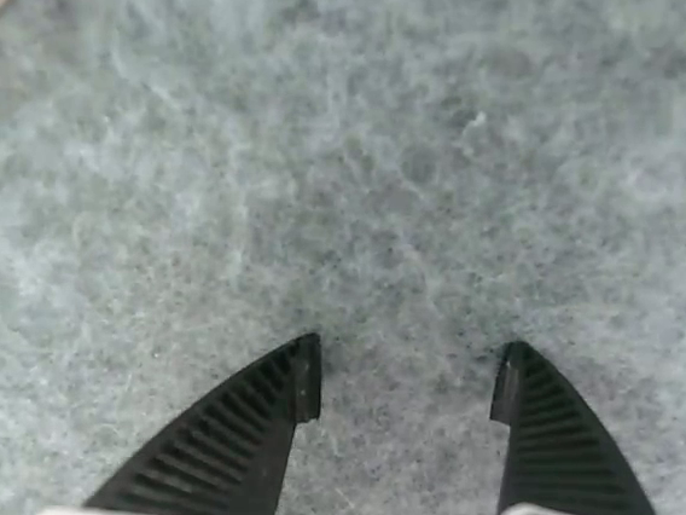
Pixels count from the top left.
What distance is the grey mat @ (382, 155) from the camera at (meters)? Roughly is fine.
0.10 m
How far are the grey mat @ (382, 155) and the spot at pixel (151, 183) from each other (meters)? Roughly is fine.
0.04 m
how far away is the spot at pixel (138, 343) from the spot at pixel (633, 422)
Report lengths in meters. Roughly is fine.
0.10 m
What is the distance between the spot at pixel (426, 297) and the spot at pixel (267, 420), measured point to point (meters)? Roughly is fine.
0.04 m
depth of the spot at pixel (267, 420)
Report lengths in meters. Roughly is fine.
0.09 m
